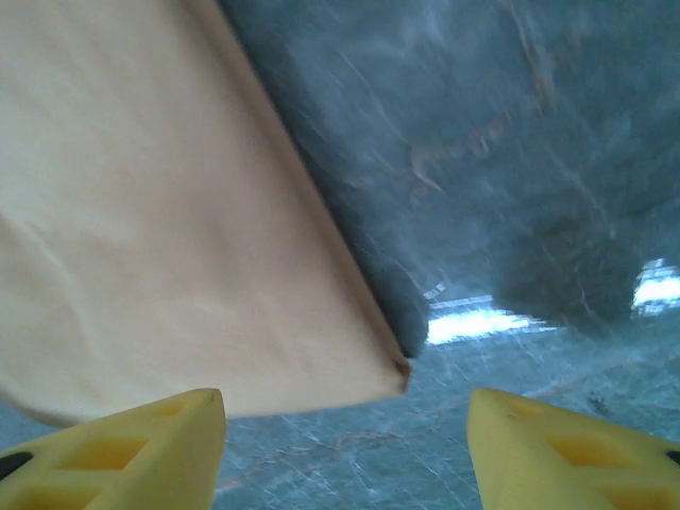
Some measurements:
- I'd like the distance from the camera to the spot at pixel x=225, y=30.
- 98 millimeters
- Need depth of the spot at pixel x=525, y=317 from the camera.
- 103 millimeters
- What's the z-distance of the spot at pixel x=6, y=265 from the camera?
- 163 millimeters
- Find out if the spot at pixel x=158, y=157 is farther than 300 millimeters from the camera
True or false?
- false
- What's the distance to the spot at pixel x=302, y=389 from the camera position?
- 129 millimeters
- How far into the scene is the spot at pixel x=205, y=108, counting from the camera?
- 104 millimeters
